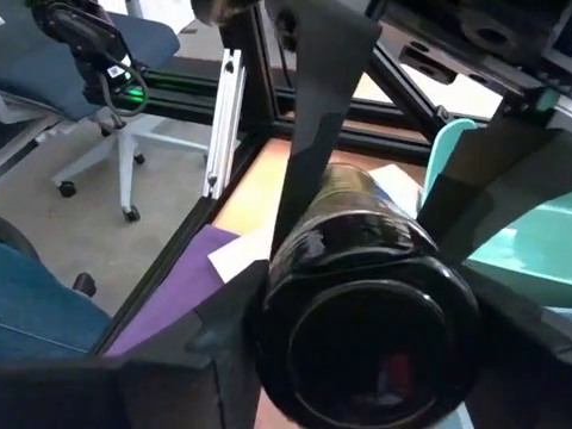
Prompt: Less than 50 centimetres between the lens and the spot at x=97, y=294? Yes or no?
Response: no

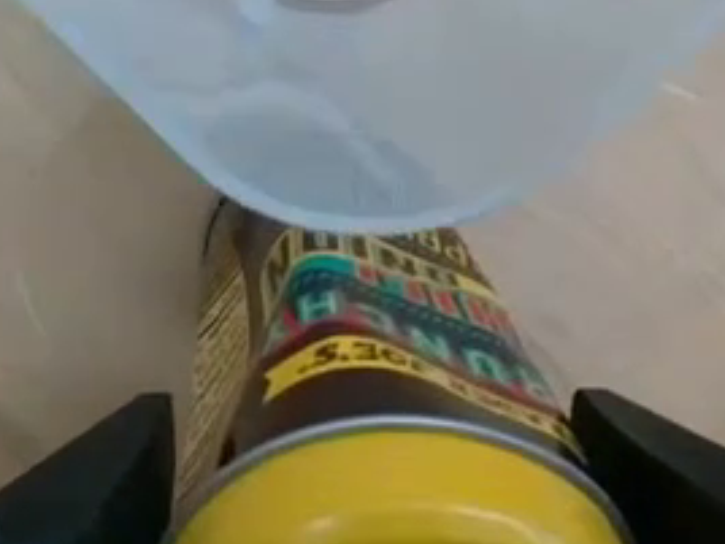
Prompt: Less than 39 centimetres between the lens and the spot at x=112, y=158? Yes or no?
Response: yes

